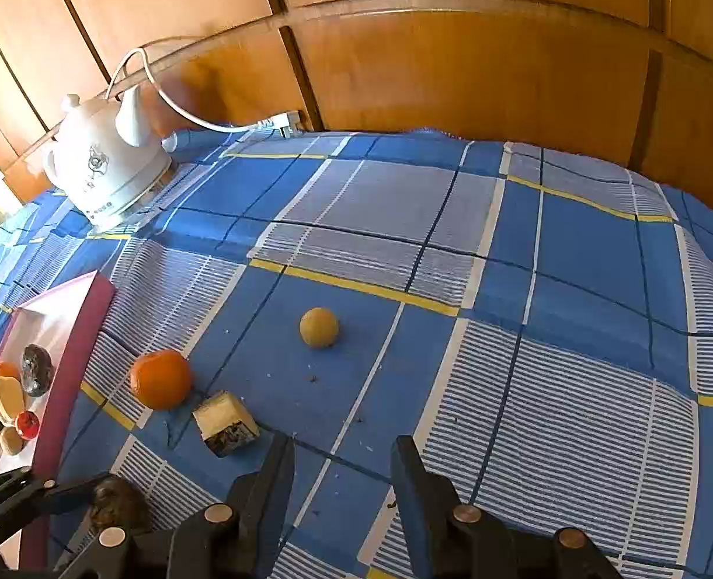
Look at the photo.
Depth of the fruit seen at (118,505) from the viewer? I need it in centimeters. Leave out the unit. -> 14.2
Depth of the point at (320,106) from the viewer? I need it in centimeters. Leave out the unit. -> 41.4
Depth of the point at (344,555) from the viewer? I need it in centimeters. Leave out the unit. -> 13.7
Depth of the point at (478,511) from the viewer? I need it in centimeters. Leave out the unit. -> 7.0
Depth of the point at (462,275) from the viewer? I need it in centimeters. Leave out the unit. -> 23.2
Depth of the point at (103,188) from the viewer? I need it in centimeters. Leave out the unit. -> 36.1
